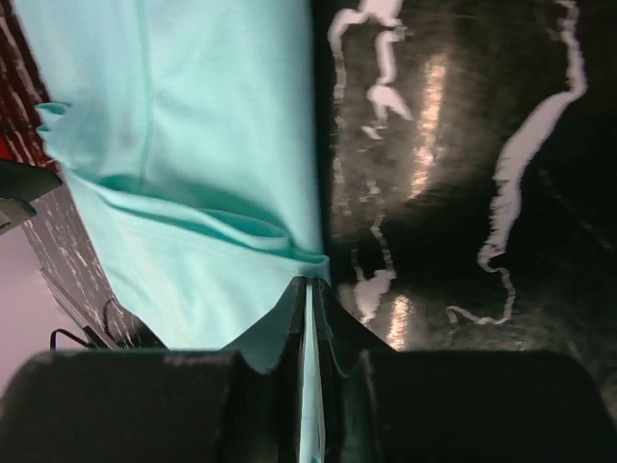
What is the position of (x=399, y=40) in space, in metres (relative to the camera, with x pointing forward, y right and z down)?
(0.093, 0.022, -0.049)

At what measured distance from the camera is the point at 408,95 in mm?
98

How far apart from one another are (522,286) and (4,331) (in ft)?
3.225

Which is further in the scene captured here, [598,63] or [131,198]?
[131,198]

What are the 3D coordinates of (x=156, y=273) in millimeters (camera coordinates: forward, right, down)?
(229, -95, 23)

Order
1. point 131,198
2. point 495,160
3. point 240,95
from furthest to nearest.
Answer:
point 131,198 → point 240,95 → point 495,160

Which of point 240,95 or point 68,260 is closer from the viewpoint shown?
point 240,95

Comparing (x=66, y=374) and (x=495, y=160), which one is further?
(x=495, y=160)

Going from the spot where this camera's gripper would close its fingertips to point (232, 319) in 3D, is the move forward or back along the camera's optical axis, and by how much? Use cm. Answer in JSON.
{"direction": "forward", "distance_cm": 4.4}

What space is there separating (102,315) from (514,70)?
0.589m

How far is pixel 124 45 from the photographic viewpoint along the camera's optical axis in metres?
0.161

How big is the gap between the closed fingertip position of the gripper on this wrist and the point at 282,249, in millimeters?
17

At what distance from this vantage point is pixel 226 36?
0.390ft

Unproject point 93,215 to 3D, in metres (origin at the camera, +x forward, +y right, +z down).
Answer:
(0.283, -0.165, -0.015)

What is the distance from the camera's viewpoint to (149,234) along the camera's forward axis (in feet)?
0.623

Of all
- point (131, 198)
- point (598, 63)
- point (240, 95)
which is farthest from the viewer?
point (131, 198)

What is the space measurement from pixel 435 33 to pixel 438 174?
0.113 ft

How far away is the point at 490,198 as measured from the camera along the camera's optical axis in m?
0.096

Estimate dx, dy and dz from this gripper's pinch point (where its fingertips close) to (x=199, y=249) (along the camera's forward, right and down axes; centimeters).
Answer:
(2.6, -5.1, -1.3)

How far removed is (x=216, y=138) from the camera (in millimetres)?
147

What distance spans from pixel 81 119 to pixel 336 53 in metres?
0.167

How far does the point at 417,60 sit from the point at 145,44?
0.115 metres

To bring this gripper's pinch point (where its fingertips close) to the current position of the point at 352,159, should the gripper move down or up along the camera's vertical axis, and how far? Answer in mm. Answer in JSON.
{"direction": "up", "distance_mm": 43}

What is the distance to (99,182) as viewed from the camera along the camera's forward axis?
0.188 metres

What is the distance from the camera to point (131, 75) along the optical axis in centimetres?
16.7

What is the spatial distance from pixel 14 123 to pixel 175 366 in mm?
465

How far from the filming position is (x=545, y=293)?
0.097 m
